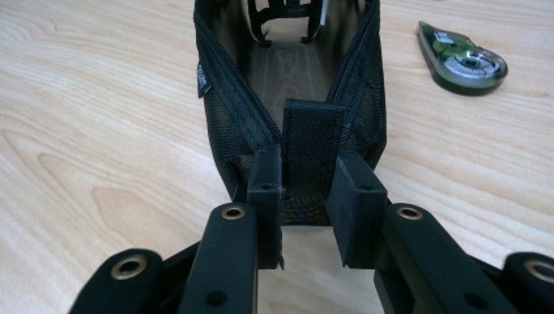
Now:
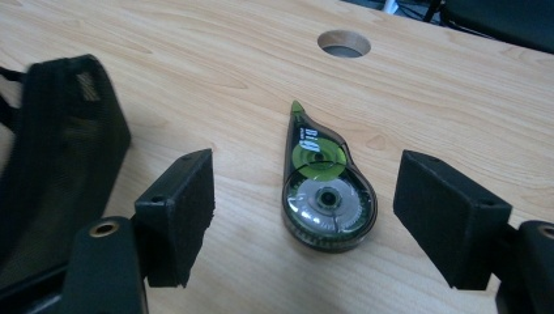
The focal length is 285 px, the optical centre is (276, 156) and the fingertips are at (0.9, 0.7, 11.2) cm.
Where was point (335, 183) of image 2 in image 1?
[472, 55]
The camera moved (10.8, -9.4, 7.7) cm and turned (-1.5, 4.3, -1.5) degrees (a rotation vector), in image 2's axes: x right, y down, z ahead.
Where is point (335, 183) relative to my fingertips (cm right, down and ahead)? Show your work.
Match in image 1: (472, 55)
Lens distortion: small
With the camera's turn undone = (472, 55) rotated by (1.5, -4.3, 1.5) degrees = (446, 56)
Disparity in y = 56 − 183 = -127 px
Pixels from centre = 56 − 156 = -100 px
Depth = (focal length × move down − pixels from centre × move ahead) ÷ disparity = (285 × (-9.4) − (-100) × 7.7) ÷ (-127) = (-2679 − (-770)) ÷ (-127) = -1909 ÷ (-127) = 15.0 cm
Right of the camera = (x − centre x) × depth ÷ focal length = (335 − 276) × 15.0 ÷ 285 = 3.1 cm
Down from the camera = (y − centre y) × depth ÷ focal length = (183 − 156) × 15.0 ÷ 285 = 1.4 cm
Offset = (right, down, depth) − fingertips = (3.1, 1.4, 15.0) − (0.9, 0.7, 11.2) = (2.2, 0.7, 3.8) cm
Between the fingers? no
